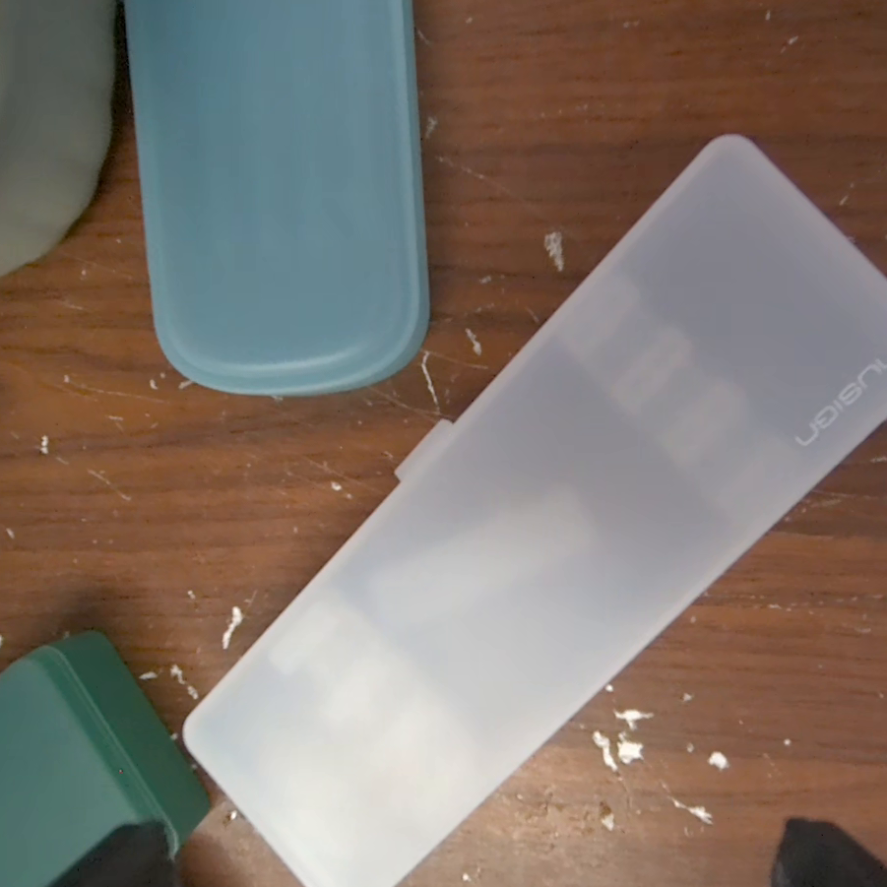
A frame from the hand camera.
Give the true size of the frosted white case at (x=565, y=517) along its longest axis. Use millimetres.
197 millimetres.

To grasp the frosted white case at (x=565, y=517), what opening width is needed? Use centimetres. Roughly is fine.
7 centimetres.

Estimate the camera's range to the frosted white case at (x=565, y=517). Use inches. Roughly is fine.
6 inches.

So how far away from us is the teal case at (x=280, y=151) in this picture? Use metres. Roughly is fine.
0.17 metres.

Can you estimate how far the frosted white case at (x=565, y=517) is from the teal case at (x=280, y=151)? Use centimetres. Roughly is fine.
12 centimetres.

